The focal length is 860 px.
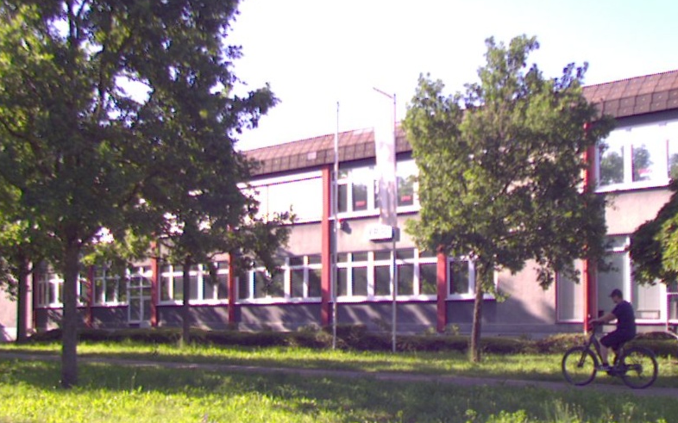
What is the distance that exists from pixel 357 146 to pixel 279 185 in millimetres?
4946

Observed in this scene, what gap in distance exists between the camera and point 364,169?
1392 inches

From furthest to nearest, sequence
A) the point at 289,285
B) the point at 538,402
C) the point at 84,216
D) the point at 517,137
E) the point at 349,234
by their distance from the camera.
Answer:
the point at 289,285 → the point at 349,234 → the point at 517,137 → the point at 84,216 → the point at 538,402

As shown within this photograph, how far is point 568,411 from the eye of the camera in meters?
11.7

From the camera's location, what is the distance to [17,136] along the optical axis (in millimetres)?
18517

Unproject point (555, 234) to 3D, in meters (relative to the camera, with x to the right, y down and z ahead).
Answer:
(5.33, 0.55, 20.93)

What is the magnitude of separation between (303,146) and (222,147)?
2256 centimetres

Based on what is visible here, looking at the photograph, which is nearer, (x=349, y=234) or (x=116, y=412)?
(x=116, y=412)

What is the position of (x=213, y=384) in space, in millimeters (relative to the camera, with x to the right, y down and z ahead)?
(-2288, 3094, 15702)

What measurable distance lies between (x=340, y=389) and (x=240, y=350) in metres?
15.4

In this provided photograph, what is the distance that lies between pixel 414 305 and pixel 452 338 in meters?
6.24

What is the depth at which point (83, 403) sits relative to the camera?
13221 mm

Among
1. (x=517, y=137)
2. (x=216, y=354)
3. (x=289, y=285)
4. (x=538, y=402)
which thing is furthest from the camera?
(x=289, y=285)

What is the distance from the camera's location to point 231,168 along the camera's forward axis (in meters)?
15.8

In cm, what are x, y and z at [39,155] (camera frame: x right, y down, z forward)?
(-544, -96, 1613)

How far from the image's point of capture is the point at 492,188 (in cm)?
2120

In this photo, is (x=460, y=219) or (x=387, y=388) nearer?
(x=387, y=388)

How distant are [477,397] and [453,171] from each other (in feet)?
27.3

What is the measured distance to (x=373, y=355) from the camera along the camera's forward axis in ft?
84.6

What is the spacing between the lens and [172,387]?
15695mm

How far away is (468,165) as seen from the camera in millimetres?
22566

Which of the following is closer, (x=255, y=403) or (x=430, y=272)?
(x=255, y=403)

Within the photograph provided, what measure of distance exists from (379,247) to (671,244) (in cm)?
1705
